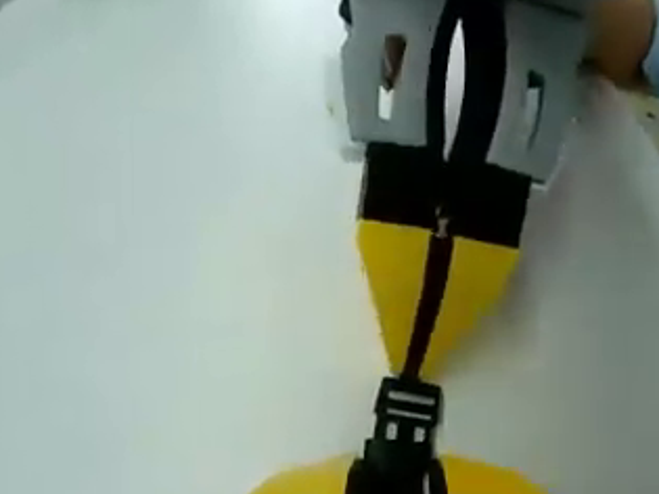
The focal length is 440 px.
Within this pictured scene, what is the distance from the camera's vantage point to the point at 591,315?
150 millimetres

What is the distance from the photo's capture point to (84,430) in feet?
0.45

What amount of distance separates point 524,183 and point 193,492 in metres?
0.14

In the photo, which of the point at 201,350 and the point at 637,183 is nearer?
the point at 201,350

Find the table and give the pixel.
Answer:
(9, 358)

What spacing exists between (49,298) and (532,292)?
0.21 metres

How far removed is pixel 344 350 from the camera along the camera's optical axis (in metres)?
0.15

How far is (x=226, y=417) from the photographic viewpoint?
140 mm

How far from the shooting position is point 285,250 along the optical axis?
0.18 metres

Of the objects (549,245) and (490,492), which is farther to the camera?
(549,245)

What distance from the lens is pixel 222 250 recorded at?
0.19 m

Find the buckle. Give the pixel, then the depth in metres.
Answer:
[406,432], 0.122 metres

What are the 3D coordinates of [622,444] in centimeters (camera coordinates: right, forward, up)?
(9.8, 11.6, -6.8)

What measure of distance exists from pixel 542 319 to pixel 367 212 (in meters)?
0.09

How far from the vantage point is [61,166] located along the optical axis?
0.25 m

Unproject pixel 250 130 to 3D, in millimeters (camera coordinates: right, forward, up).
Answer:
(-46, 244, 65)

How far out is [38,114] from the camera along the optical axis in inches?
11.88

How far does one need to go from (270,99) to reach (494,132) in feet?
0.58

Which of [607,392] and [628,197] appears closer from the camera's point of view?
[607,392]
